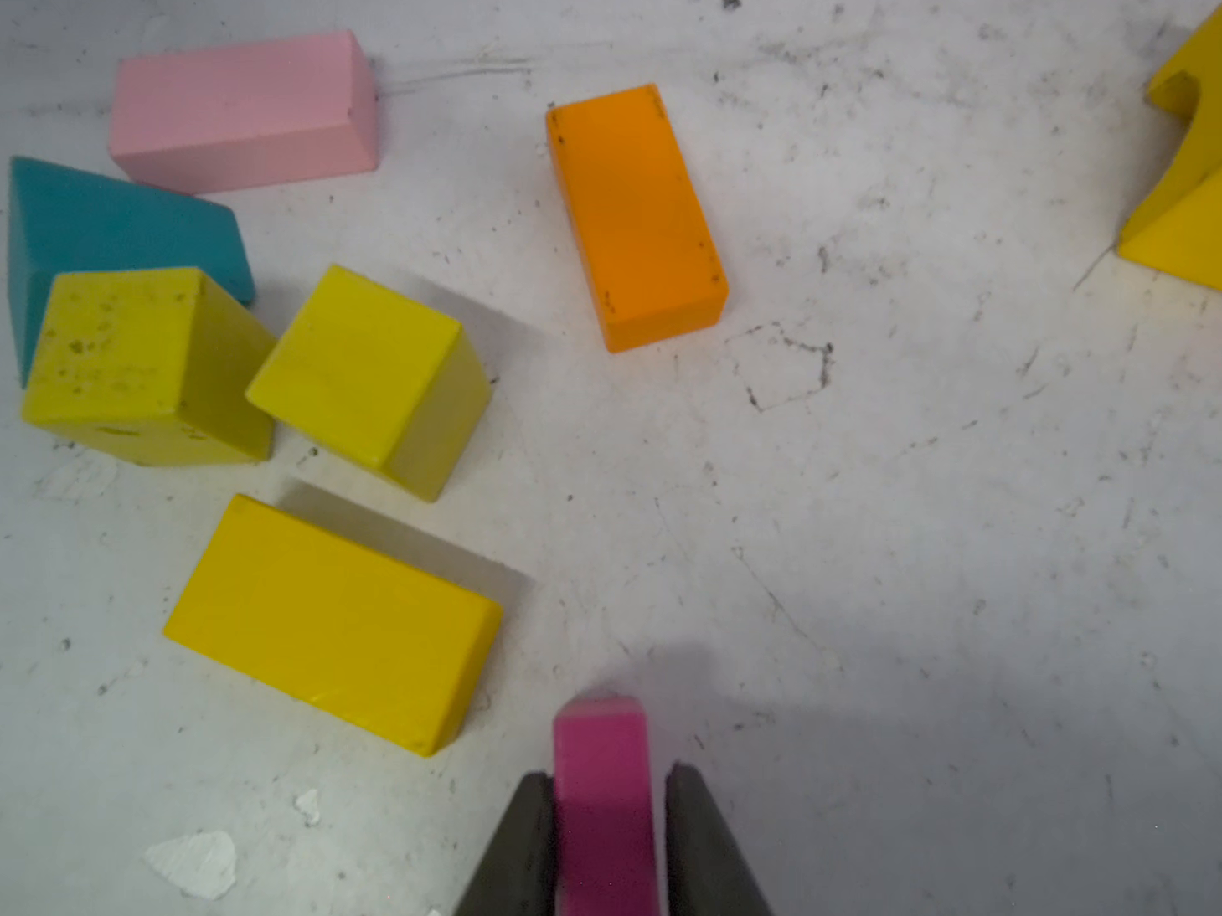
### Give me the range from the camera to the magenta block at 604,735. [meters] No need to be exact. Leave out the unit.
0.09

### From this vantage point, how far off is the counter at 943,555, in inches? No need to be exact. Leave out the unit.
5

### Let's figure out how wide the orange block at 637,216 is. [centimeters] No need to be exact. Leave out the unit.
3

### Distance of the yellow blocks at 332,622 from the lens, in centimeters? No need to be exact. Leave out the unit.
11

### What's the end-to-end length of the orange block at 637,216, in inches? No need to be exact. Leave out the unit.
2

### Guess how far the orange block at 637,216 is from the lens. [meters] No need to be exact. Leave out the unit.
0.13

